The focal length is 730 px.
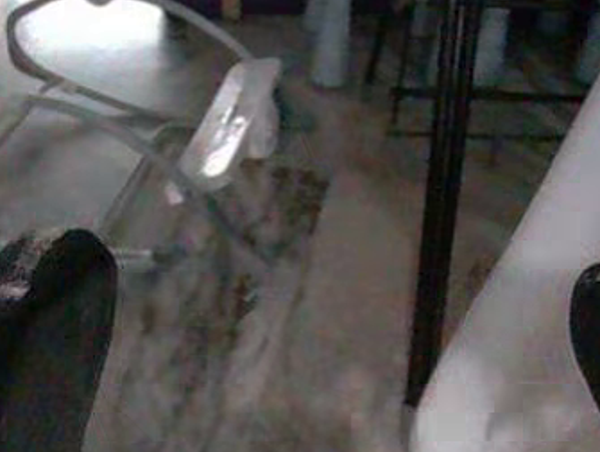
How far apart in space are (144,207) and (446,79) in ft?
1.97

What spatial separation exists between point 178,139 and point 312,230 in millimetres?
327

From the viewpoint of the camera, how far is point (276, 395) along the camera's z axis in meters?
0.92

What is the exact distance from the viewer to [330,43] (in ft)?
4.60

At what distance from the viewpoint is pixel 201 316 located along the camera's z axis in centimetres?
100.7

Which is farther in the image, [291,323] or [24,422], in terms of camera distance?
[291,323]

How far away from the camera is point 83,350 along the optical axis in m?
0.09

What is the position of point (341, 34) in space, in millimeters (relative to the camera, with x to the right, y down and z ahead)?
(77, -364, 1392)

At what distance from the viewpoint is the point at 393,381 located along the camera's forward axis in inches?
37.13

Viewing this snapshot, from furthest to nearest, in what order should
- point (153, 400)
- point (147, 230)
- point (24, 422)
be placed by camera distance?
point (147, 230)
point (153, 400)
point (24, 422)

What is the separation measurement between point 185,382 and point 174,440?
82 mm

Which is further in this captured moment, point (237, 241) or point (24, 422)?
point (237, 241)

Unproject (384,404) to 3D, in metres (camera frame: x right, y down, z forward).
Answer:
(0.106, 0.226, 0.917)

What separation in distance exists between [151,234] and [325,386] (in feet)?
1.23

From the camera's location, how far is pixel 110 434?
0.87 metres

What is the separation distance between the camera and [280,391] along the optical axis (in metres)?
0.92

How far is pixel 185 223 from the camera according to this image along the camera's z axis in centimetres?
114.2

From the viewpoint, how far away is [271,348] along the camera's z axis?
3.193 feet

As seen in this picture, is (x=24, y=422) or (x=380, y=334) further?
(x=380, y=334)

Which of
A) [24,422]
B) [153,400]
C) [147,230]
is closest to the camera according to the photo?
[24,422]

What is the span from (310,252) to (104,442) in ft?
1.36

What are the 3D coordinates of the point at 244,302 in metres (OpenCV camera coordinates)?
(-0.080, 0.108, 1.030)

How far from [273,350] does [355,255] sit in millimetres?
221
